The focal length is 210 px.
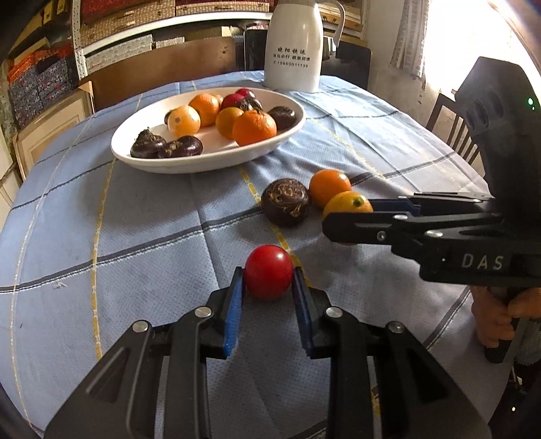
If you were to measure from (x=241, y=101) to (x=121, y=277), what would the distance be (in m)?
0.235

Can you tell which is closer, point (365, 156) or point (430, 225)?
point (430, 225)

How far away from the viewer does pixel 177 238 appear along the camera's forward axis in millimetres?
152

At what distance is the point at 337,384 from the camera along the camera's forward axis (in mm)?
45

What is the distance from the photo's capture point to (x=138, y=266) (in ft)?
0.437

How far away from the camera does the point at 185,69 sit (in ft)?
2.717

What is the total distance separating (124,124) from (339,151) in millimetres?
301

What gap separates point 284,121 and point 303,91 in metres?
0.268

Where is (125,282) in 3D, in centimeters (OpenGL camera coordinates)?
(-10.5, -4.4, -12.4)

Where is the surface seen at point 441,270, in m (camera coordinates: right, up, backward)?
(0.064, -0.018, -0.055)

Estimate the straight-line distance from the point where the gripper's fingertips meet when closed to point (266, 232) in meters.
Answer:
0.039

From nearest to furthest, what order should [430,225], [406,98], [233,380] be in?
[430,225]
[233,380]
[406,98]

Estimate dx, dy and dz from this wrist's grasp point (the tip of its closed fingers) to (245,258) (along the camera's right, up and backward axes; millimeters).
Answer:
(-15, 9, -14)

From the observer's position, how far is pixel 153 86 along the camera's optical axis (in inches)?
31.80

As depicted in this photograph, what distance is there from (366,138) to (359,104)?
19.7cm

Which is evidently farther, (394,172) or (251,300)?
(394,172)

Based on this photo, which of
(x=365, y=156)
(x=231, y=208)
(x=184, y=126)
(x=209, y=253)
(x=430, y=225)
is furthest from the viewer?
(x=365, y=156)

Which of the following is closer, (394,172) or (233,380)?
(233,380)

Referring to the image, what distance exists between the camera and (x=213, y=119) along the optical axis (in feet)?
0.806

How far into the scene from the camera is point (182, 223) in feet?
0.530

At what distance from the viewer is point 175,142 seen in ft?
0.609

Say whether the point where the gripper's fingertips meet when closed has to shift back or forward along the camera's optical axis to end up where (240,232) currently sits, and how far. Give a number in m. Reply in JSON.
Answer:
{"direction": "forward", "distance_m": 0.028}

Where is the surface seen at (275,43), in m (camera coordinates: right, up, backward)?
(0.017, 0.400, -0.336)

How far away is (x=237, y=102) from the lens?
0.232 m

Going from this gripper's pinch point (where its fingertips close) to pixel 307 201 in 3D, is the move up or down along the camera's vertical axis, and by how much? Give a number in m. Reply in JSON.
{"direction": "up", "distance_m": 0.051}

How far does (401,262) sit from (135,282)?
207mm

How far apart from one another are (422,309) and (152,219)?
23.3cm
